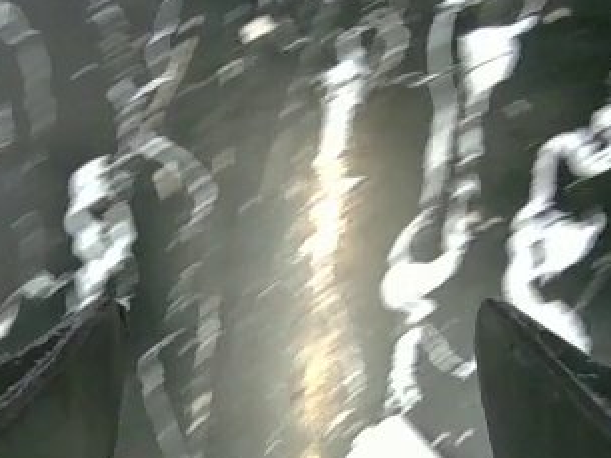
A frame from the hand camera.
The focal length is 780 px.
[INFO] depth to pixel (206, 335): 29.3 cm
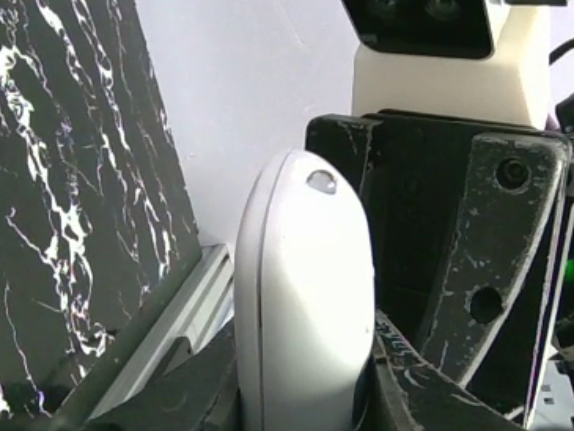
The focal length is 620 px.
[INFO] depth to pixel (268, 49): 69.0 cm
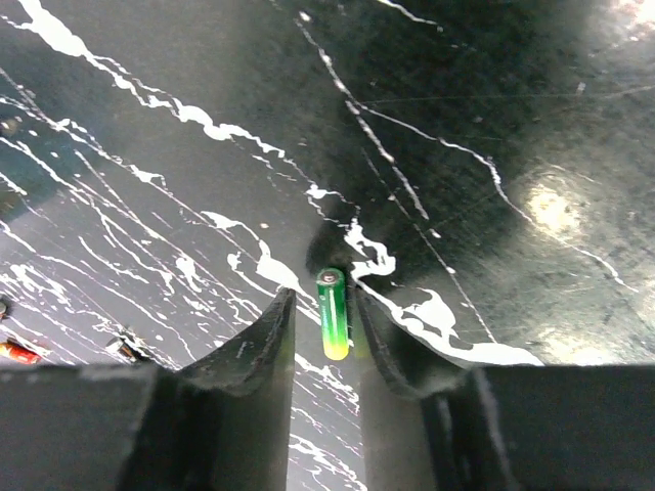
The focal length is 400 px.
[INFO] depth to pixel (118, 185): 16.1 cm
